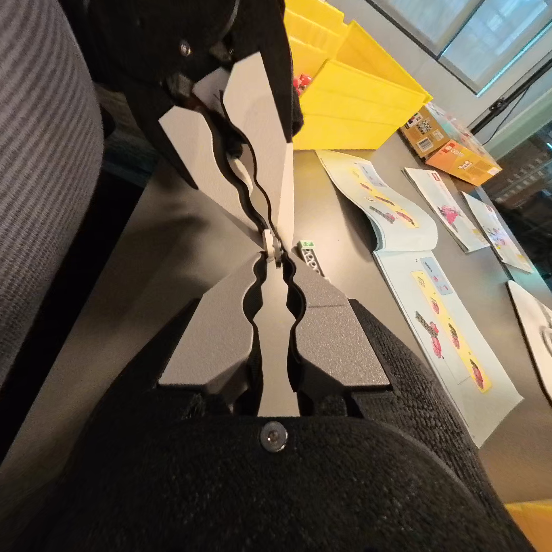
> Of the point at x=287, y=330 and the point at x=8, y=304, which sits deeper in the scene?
The point at x=287, y=330.
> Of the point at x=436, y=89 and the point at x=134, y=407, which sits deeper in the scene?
The point at x=436, y=89.
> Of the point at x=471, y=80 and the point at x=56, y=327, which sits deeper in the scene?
The point at x=471, y=80.
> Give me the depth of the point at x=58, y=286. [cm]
Approx. 12.7 cm.
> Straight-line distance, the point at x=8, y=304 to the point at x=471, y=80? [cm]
Approx. 401.3 cm.
